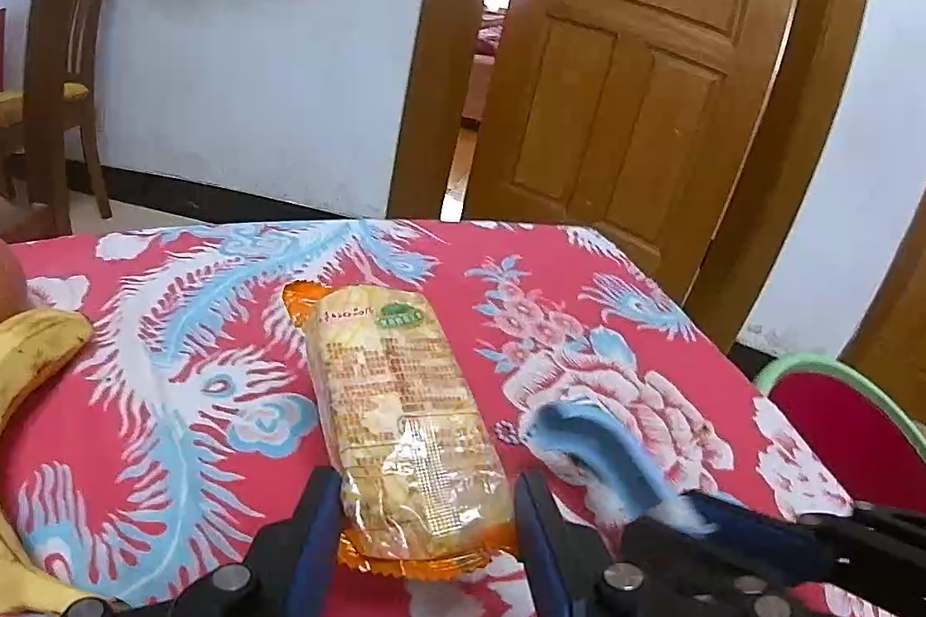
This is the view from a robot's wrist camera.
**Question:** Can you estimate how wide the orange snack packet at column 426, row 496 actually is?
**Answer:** Roughly 4.0 cm

